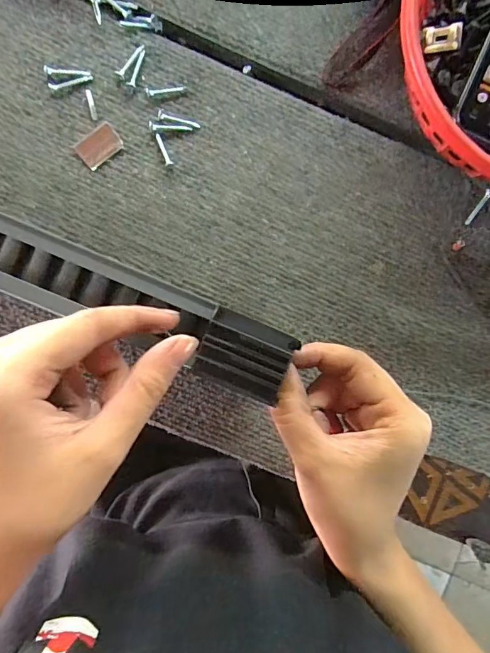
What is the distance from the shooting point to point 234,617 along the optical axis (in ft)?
0.69

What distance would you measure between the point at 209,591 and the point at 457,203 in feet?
1.01

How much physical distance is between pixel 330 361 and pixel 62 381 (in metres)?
0.14

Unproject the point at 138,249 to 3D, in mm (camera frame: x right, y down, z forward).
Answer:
(-76, -55, 315)

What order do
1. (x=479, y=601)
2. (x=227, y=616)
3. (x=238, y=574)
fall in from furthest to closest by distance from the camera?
1. (x=479, y=601)
2. (x=238, y=574)
3. (x=227, y=616)

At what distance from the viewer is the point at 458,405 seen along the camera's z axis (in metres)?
0.33

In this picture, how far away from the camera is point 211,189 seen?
0.32 meters

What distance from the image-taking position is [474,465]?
33.2cm

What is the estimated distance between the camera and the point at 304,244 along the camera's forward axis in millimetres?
321

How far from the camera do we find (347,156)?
323 millimetres

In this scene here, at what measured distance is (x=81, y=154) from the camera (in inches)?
12.25

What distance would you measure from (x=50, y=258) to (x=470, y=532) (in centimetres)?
34.6

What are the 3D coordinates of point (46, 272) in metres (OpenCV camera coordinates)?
(-0.100, -0.027, 0.222)

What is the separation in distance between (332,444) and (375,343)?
12.2 centimetres

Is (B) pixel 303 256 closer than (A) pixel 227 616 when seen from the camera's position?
No

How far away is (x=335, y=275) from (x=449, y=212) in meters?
0.10

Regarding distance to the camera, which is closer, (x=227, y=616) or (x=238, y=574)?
(x=227, y=616)

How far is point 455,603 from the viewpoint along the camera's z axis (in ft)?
4.89

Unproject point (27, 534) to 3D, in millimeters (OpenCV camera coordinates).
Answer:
(-85, 82, 173)

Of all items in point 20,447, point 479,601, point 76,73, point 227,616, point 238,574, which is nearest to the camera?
point 20,447

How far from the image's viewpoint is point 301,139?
321 mm

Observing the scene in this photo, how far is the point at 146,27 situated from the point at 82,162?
108mm
